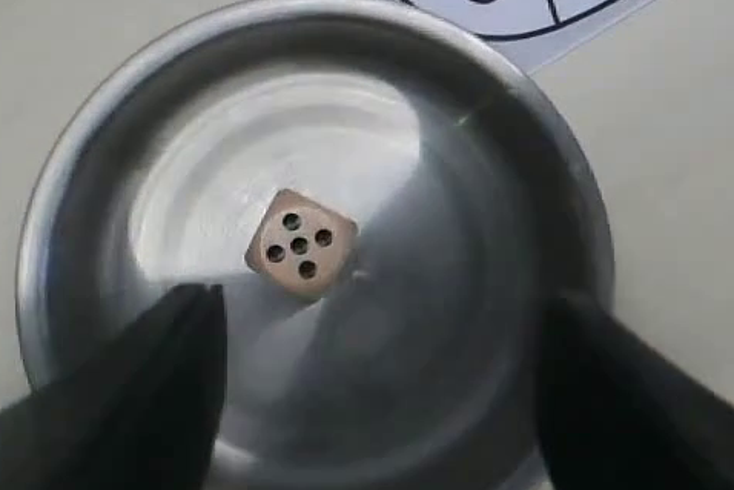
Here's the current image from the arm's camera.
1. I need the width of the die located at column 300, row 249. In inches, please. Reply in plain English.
I'd say 1.2 inches.
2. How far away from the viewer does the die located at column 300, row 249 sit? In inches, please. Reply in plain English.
9.7 inches.
